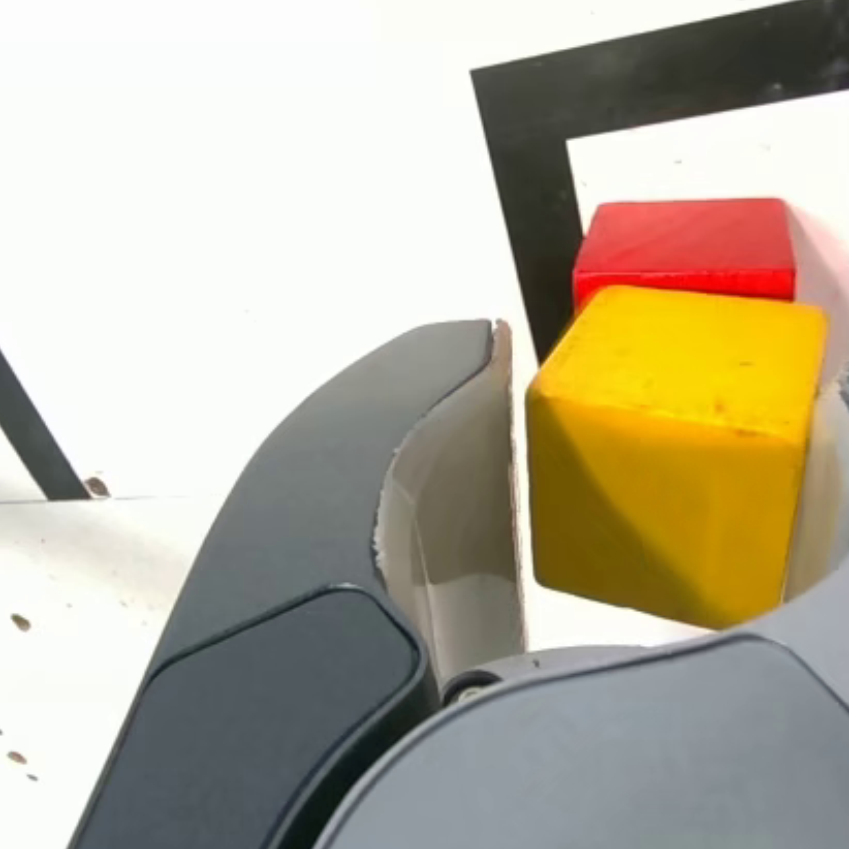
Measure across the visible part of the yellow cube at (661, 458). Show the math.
True span ≈ 5.3 cm
Edge pixels: (637, 608), (689, 292)
Span in the image = √((689 - 637)² + (608 - 292)²) = 320 px
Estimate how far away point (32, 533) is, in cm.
29.8
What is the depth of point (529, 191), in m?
0.184
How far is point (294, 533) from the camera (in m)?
0.081
